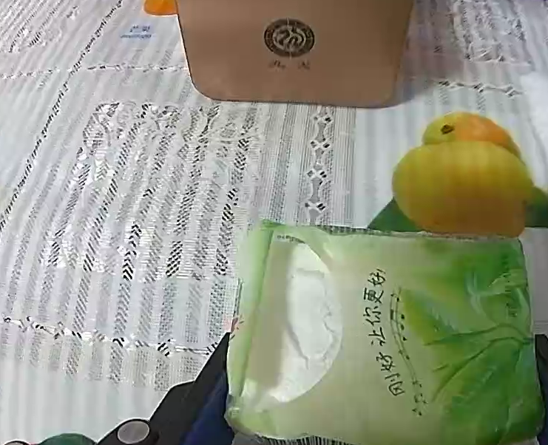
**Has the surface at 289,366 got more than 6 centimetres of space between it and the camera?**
yes

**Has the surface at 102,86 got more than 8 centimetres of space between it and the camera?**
yes

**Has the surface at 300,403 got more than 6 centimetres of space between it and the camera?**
yes

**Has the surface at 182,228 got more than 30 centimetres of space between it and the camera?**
no

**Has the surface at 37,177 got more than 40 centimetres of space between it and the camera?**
no

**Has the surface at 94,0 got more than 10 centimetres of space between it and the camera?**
yes

